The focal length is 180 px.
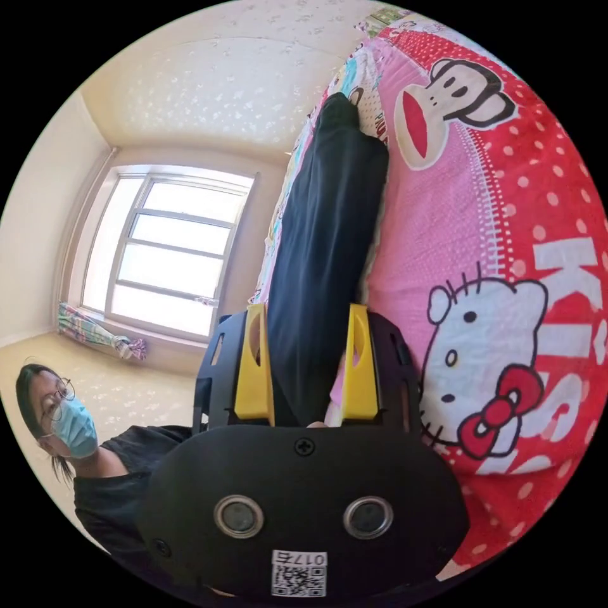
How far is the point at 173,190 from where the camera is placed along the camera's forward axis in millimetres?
1417

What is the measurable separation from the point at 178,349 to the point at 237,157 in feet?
6.80

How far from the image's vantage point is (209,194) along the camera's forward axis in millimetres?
1572

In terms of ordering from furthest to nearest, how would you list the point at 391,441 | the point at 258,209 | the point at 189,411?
the point at 258,209 > the point at 189,411 > the point at 391,441

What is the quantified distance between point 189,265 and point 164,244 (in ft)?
1.26

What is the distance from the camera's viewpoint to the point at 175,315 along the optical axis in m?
1.57

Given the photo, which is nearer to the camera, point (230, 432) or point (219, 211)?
point (230, 432)

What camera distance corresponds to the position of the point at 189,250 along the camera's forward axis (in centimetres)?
155.5

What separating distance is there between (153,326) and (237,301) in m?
0.98

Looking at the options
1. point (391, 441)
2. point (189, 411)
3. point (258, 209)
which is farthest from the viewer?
point (258, 209)

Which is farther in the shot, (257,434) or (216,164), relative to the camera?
(216,164)

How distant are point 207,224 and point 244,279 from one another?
2.556 feet

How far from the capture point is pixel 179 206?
147.1 cm

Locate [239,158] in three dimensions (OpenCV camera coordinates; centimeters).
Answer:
(-68.5, -160.5, 138.8)

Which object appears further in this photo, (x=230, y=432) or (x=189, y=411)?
(x=189, y=411)

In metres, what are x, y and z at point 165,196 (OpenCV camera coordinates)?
(-1.572, -1.285, 1.391)

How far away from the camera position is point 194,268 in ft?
5.28

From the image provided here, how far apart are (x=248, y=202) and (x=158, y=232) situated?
1.06 m

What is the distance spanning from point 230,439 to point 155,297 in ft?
6.92

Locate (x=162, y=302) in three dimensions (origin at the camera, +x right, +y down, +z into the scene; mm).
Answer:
(-1483, -78, 1509)

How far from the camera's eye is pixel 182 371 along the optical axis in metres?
1.49

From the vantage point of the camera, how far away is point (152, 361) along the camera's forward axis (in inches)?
52.44

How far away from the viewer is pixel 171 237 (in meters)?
1.48
